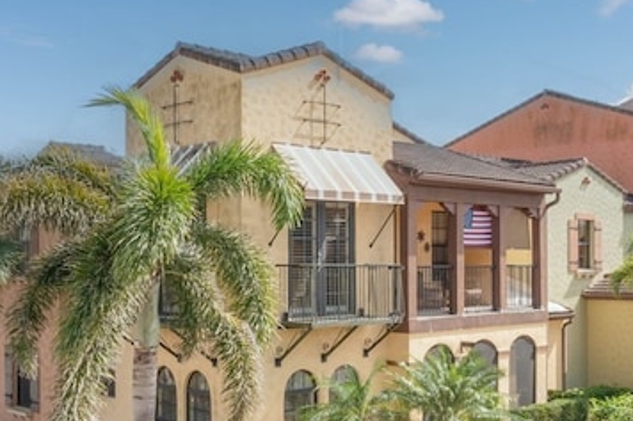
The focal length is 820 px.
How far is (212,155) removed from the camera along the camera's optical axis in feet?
43.6

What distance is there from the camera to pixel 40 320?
1368 cm

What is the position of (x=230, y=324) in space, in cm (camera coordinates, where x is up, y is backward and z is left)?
(-178, -1286, 134)

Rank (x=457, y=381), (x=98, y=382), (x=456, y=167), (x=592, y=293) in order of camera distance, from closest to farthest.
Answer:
(x=98, y=382)
(x=457, y=381)
(x=456, y=167)
(x=592, y=293)

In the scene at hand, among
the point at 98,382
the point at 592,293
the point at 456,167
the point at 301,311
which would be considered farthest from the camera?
the point at 592,293

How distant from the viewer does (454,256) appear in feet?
66.1

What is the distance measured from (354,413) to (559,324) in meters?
12.4

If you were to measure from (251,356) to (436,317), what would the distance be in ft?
26.0

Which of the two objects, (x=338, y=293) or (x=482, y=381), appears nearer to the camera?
(x=482, y=381)

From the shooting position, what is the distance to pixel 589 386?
26240 millimetres

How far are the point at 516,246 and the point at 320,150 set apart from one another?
11.0 metres

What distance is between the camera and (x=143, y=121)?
12941 mm

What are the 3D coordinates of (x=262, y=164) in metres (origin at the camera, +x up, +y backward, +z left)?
(0.73, -13.16, 0.85)

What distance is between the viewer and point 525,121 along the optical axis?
35.0 meters

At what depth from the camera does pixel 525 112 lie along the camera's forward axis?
115 ft

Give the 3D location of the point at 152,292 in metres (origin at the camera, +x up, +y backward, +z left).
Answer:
(-1.27, -12.85, 2.53)

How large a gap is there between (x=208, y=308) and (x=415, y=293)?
7504 mm

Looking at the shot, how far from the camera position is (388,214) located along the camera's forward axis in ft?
63.3

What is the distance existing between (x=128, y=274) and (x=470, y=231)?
1443cm

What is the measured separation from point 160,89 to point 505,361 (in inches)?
435

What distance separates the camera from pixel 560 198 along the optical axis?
25578mm

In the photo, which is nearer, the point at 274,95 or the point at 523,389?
the point at 274,95

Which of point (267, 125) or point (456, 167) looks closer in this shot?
point (267, 125)
